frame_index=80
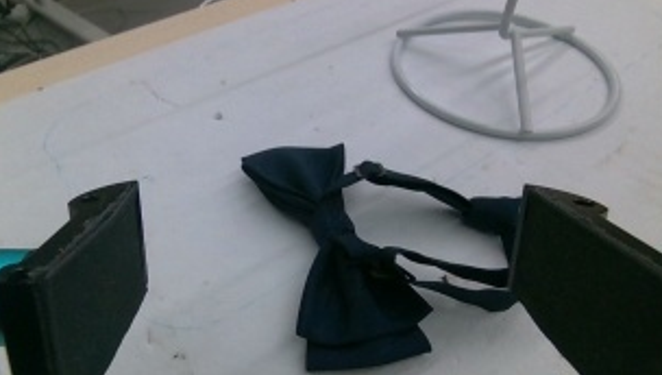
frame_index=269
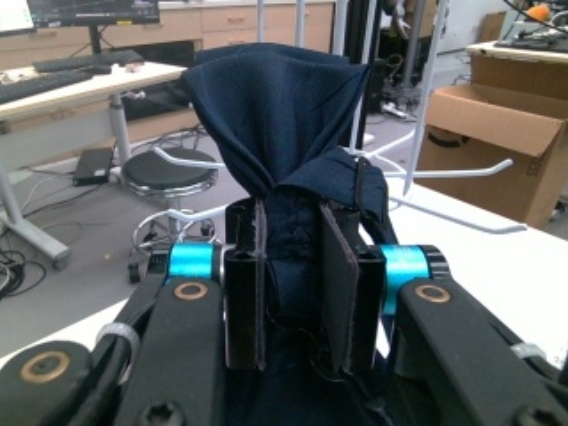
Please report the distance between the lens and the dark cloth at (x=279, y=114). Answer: The camera is 9.1 centimeters from the dark cloth at (x=279, y=114).
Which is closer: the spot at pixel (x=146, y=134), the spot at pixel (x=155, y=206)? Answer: That would be the spot at pixel (x=155, y=206).
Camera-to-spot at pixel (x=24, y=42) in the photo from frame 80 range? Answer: I'd estimate 141.6 centimeters.
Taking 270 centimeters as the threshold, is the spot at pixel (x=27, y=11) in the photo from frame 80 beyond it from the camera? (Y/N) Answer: N.
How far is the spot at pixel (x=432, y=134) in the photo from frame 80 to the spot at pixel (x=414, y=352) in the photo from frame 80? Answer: Just about 13.2 centimeters.
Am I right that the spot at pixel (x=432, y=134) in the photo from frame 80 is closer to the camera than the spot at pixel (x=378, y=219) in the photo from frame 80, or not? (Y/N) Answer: N.
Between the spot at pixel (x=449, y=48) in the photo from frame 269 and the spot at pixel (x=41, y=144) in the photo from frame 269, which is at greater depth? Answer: That's the spot at pixel (x=449, y=48) in the photo from frame 269.
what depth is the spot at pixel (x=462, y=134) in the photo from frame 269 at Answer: Approximately 164.9 centimeters.
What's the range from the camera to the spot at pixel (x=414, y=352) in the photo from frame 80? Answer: 18.2 centimeters or so.
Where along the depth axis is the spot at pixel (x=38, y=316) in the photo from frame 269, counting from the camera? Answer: The depth is 121.5 centimeters.
